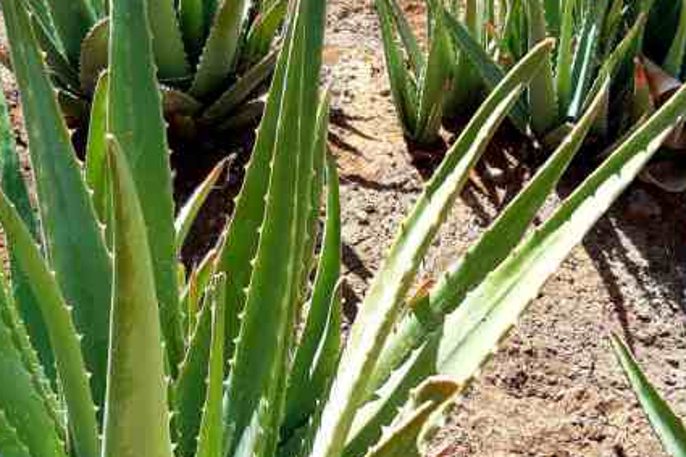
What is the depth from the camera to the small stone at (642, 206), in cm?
272.9
